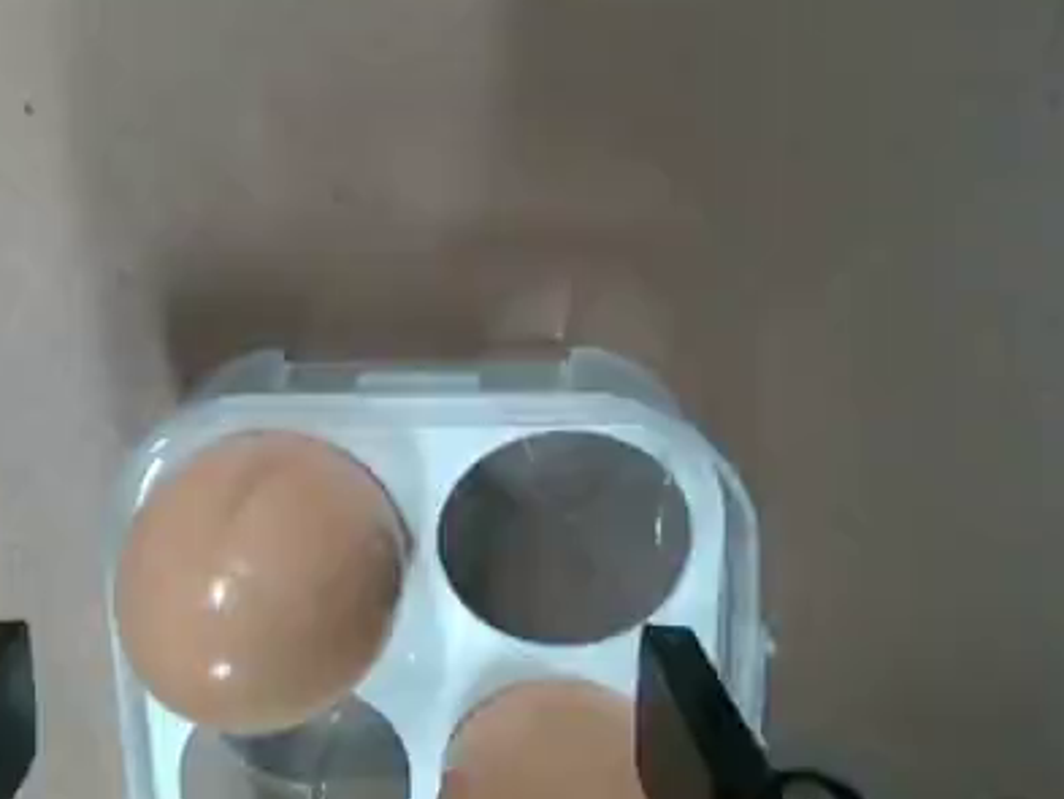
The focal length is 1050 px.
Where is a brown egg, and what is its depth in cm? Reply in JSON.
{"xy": [263, 559], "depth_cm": 14.9}
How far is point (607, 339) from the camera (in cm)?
19.2
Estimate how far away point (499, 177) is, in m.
0.186
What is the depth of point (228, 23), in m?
0.182
